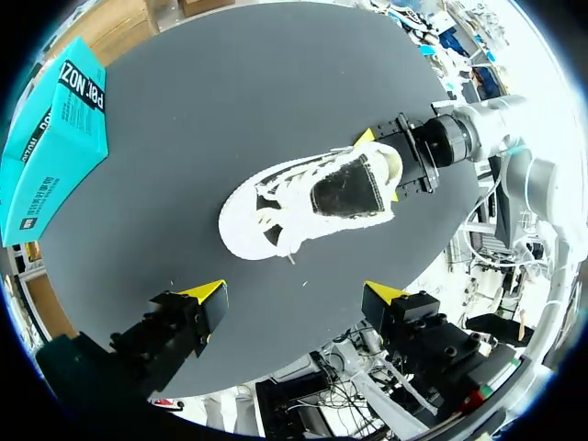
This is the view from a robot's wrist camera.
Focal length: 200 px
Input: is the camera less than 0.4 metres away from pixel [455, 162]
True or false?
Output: True
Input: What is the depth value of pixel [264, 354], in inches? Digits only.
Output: 10.3
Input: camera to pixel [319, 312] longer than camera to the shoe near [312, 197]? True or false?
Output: True
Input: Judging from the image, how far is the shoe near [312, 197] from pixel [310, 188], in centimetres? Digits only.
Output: 0.8
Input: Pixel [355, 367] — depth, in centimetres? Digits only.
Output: 79.7
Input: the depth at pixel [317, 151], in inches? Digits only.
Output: 10.7
